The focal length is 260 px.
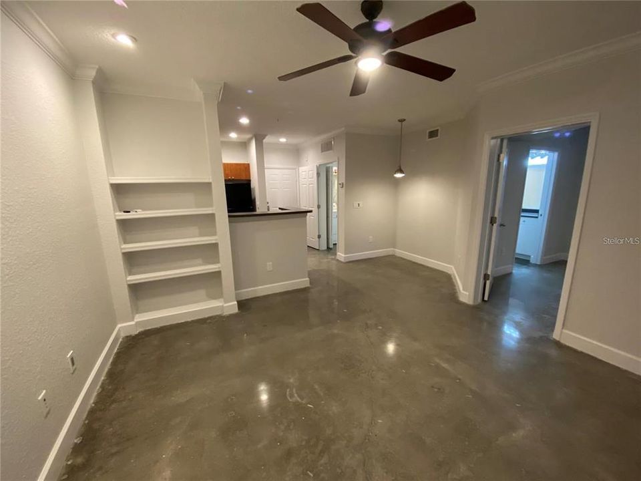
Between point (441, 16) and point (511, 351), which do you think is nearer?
point (441, 16)

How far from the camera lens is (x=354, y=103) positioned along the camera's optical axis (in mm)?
3357

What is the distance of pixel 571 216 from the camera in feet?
16.0

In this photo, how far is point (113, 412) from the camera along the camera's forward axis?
179 centimetres

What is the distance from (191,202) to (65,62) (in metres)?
1.46

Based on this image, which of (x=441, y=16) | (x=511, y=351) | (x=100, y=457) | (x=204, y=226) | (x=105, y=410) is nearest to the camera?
(x=441, y=16)

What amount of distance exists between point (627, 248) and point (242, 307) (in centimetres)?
379

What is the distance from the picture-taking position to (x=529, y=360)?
7.38 ft

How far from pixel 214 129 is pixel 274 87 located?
79cm

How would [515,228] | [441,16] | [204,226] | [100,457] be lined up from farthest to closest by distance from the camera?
[515,228] > [204,226] > [100,457] > [441,16]

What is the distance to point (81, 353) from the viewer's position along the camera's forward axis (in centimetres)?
187

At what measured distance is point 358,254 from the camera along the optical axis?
5328 millimetres

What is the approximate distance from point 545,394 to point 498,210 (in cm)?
198

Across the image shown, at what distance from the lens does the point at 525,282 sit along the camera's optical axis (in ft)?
13.2

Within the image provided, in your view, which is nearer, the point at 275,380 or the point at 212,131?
the point at 275,380

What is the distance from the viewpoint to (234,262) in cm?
346

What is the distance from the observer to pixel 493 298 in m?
3.48

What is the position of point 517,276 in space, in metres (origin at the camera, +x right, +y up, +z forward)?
(3.30, -0.60, 4.31)

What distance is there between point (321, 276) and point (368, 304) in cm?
127

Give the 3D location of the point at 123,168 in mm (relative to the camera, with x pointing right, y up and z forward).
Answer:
(-2070, 756, 2709)

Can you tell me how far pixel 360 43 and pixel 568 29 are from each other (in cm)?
156

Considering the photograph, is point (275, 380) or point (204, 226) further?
point (204, 226)

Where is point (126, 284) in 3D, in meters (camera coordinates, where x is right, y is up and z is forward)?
(-2.01, -0.46, 2.66)
